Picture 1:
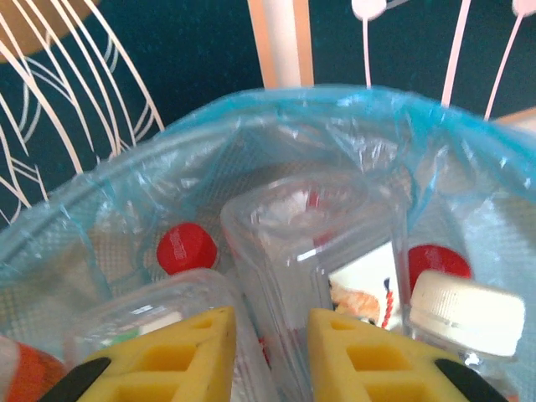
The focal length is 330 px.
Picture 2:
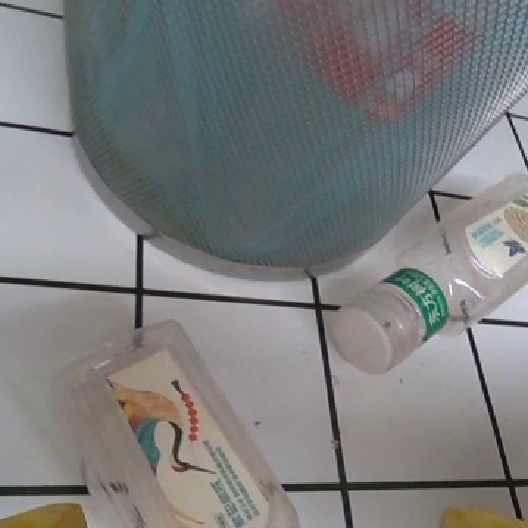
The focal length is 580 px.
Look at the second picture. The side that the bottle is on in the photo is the right.
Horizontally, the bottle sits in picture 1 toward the right.
